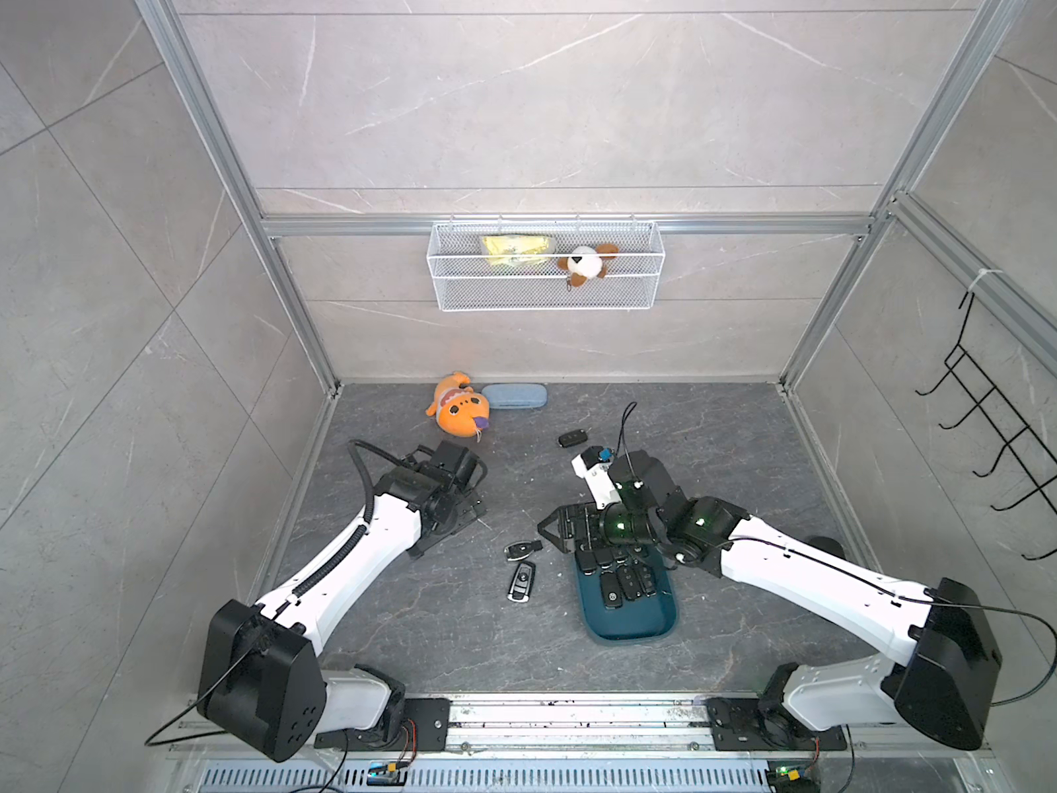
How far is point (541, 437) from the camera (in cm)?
112.3
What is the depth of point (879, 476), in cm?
97.4
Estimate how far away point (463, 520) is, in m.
0.757
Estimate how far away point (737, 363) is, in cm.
124.2
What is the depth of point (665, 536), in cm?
58.2
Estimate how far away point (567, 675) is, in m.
0.800
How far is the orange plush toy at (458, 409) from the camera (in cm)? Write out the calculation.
Real span ≈ 11.8 cm
Endpoints: (442, 429), (475, 389)
Apparent span = sqrt((475 - 442)^2 + (429 - 389)^2) = 52 px
Focal length ≈ 480 px
Depth = focal length * real span / apparent span = 480 * 11.8 / 52 = 108.9 cm
